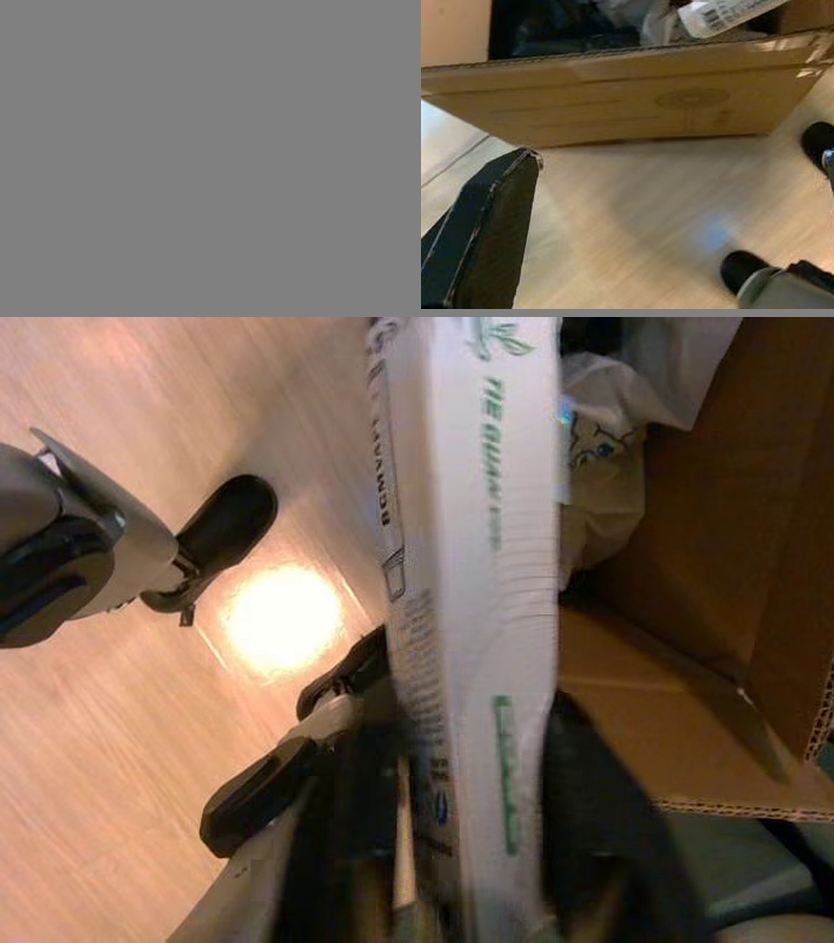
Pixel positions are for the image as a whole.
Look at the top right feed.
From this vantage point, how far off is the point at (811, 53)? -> 37.1 cm
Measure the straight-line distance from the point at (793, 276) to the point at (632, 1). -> 36.9 cm
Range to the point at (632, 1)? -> 56.8 cm
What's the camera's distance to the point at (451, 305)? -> 6.8 cm
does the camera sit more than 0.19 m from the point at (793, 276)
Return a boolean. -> true
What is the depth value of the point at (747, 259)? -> 69.1 cm
